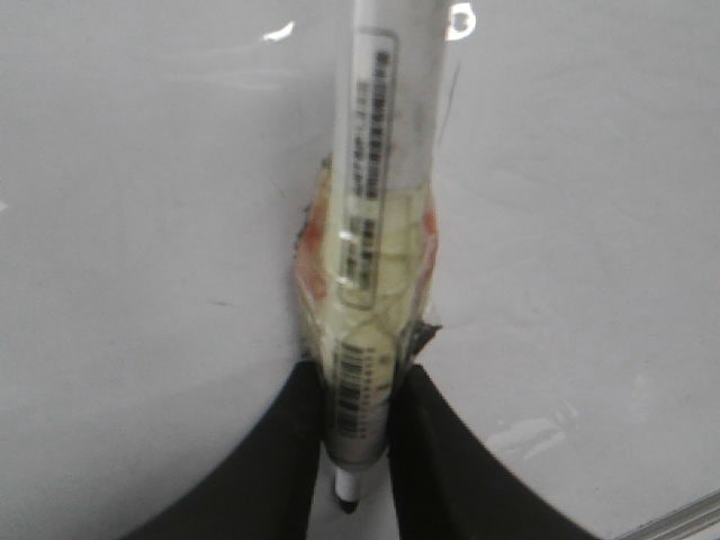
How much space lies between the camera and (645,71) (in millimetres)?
119

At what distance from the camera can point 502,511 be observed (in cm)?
6.8

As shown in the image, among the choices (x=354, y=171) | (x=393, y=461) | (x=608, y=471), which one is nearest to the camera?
(x=354, y=171)

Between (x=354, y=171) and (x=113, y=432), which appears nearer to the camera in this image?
(x=354, y=171)

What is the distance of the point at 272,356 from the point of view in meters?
0.118

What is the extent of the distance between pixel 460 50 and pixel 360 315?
58 millimetres

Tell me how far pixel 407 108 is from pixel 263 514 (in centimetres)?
5.3

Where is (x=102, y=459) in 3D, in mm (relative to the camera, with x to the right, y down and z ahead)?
(-54, 45, 118)

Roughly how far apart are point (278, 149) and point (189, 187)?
0.019m

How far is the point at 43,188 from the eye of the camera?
10.3cm

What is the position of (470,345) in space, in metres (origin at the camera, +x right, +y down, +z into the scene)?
(0.026, 0.023, 0.129)

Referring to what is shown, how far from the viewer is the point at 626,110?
0.396 ft

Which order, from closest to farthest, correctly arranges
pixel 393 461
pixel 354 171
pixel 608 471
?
pixel 354 171 < pixel 393 461 < pixel 608 471

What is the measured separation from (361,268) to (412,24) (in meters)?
0.037

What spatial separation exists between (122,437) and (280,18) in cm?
9.0

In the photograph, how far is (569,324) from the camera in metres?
0.132

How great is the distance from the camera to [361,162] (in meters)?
0.079

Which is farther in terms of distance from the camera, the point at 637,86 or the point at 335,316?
the point at 637,86

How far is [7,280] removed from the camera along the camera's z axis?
106mm

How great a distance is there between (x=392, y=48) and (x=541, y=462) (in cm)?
11.5

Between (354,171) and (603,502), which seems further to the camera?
(603,502)

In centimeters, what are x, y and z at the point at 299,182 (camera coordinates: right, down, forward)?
(-1.2, -1.3, 10.9)

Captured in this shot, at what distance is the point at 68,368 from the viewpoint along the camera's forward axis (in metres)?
0.112
